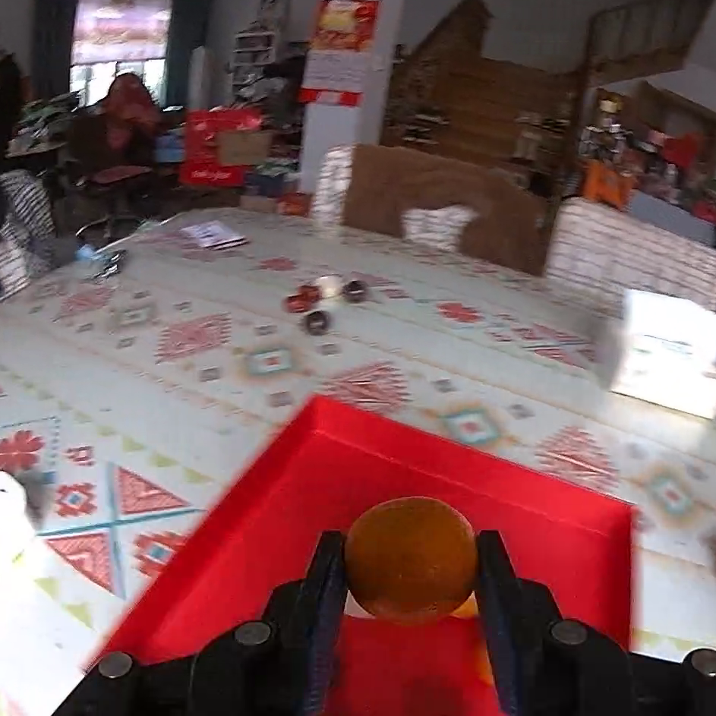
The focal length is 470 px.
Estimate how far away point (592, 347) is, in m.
0.54
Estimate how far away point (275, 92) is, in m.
2.19
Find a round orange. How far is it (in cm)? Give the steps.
Pixel: (411, 559)
Endpoints: (345, 565), (477, 552)
Size in pixels = sqrt((477 - 345)^2 + (565 - 552)^2) = 133 px
True size ≈ 3.1 cm
Distance from the camera = focal length * true size / size in pixels = 470 * 3.1 / 133 = 11.0 cm
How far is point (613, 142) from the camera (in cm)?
228.4
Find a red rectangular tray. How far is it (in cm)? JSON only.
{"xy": [383, 457], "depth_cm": 32.5}
